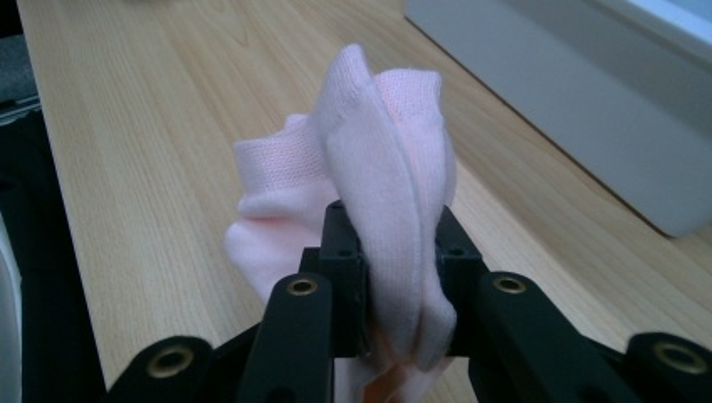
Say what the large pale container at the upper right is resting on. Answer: On the light wooden table.
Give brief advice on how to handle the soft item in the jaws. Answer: Grip gently to avoid snagging the knit.
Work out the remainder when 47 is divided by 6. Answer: The remainder is 5.
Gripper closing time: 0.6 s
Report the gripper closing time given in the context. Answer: The gripper closing time is 0.6 s.
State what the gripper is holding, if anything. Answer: The gripper is holding pale pink knitted fabric that looks like a sock.
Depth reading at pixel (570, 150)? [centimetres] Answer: About 18.8 cm.
